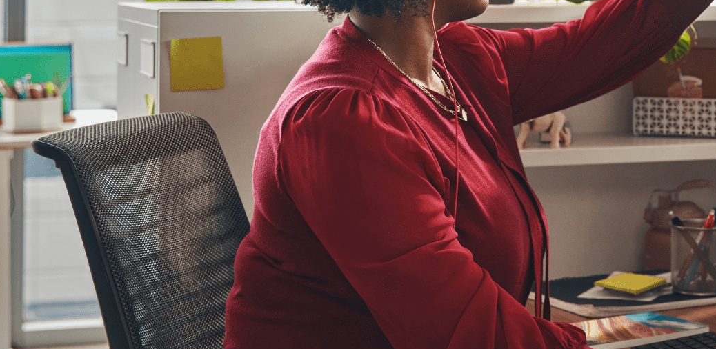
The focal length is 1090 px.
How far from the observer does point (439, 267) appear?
42.0 inches

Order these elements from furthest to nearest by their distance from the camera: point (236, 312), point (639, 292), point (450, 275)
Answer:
point (639, 292) > point (236, 312) > point (450, 275)

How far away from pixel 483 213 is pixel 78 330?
2734 millimetres

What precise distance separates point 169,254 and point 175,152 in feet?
0.47

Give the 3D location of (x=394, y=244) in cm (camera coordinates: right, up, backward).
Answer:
(4, -7, -108)

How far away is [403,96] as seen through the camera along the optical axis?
1267 mm

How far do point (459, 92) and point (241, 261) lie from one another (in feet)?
1.23

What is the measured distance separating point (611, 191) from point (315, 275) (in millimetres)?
957

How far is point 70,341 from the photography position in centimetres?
377

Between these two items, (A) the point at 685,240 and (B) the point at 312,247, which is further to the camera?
(A) the point at 685,240

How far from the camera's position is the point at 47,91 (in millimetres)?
3135

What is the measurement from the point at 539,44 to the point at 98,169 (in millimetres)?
697

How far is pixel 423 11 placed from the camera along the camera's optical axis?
1.35 m

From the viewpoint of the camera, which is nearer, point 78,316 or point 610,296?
point 610,296

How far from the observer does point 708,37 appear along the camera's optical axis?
2027mm

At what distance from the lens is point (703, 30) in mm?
2024

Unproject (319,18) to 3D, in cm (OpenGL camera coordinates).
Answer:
(-6, 26, -182)

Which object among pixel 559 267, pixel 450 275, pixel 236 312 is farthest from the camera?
pixel 559 267

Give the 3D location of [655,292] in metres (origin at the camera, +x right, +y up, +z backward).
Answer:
(0.47, -0.19, -1.67)

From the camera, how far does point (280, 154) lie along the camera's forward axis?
1.18 metres

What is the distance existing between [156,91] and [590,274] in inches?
32.9

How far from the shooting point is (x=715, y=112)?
1953 millimetres

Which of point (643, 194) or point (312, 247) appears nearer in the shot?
point (312, 247)
